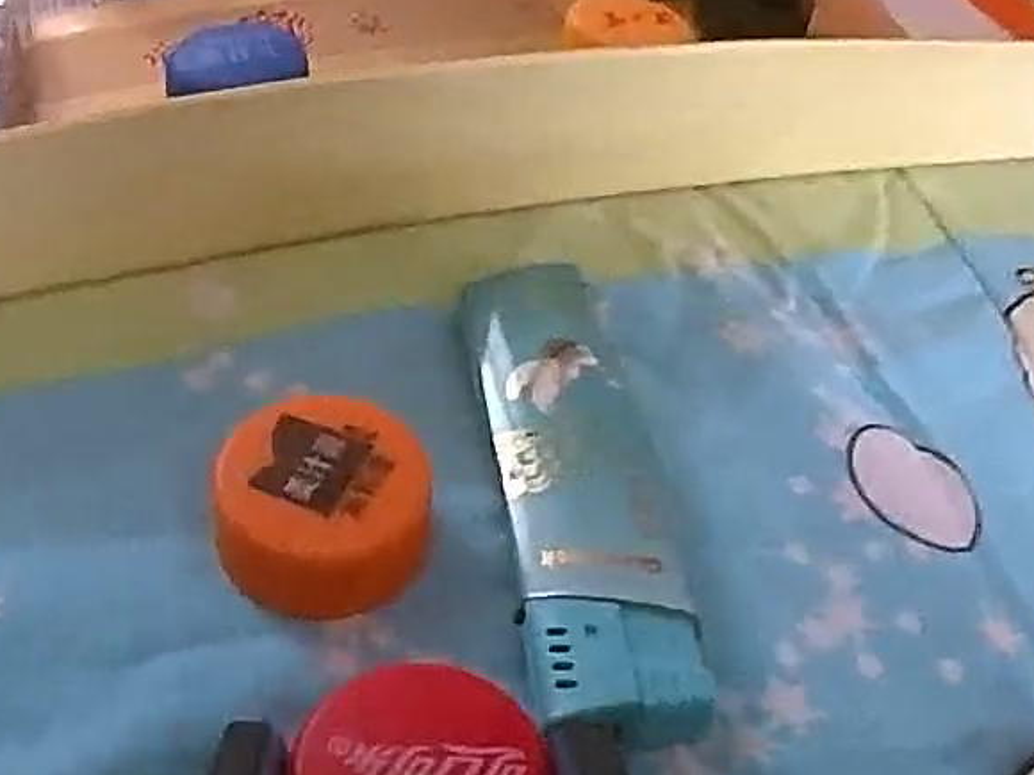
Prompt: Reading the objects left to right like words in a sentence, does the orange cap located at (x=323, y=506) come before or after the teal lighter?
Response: before

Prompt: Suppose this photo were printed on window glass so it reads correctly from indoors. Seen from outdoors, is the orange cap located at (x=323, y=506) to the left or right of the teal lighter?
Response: right

